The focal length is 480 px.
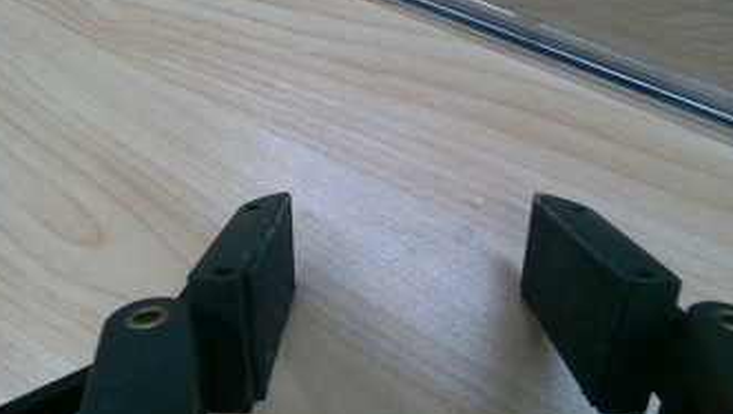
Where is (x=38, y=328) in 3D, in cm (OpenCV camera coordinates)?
(-7.0, 2.6, 10.3)

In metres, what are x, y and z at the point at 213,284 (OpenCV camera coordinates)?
(-0.019, 0.010, 0.061)

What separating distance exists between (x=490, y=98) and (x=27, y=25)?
0.146 m

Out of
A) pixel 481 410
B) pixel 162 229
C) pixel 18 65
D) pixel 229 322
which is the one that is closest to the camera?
pixel 229 322

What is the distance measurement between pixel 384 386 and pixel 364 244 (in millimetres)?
32

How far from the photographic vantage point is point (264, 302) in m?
0.069

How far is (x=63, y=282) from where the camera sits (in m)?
0.109

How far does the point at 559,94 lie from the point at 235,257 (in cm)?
10.7

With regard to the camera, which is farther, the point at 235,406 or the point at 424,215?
the point at 424,215

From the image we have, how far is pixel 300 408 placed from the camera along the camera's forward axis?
94 millimetres

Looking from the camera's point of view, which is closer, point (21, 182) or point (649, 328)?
point (649, 328)

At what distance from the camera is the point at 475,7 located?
154 mm

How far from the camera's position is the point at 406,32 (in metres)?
0.149

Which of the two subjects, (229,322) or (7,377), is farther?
(7,377)

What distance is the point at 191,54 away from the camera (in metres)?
0.145

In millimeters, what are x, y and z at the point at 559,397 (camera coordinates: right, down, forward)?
(38, 38, 95)

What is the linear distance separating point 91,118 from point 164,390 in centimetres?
11.0

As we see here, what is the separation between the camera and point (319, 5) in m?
0.156

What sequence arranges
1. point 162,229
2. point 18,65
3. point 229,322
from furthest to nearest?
1. point 18,65
2. point 162,229
3. point 229,322

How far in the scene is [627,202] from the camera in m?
0.117

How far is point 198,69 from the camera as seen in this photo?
0.466ft

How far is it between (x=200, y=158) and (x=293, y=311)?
4.9 cm

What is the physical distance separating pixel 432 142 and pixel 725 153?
76 mm
